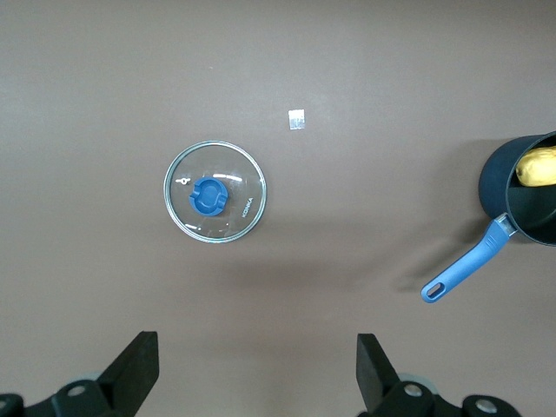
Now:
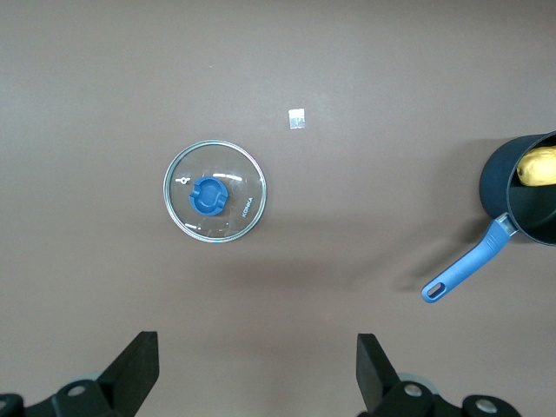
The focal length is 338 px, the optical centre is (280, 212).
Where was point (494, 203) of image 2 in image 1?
[493, 204]
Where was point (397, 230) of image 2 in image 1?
[397, 230]
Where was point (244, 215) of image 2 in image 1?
[244, 215]
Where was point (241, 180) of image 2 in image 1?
[241, 180]
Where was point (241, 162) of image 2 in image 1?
[242, 162]
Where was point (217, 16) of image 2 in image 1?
[217, 17]
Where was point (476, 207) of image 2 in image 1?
[475, 207]
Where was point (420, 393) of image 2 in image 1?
on the gripper
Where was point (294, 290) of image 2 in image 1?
[294, 290]
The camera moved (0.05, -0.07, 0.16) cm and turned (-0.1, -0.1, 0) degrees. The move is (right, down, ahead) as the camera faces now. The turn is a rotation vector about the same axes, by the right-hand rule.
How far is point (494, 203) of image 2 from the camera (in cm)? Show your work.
Match in image 1: (493, 204)
Lens distortion: small
With the camera's turn undone = (493, 204) rotated by (0.1, 0.1, 0) degrees = (494, 203)
Shift in x = 494 - 494 = 0 px, too small to triangulate
Depth ~ 52.3 cm
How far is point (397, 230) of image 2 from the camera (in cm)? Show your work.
Match in image 1: (397, 230)
Lens distortion: small
With the camera's turn undone = (397, 230) rotated by (0.1, 0.1, 0) degrees = (398, 229)
Shift in x = 398 - 397 = 1 px, too small to triangulate
Depth ~ 57.4 cm
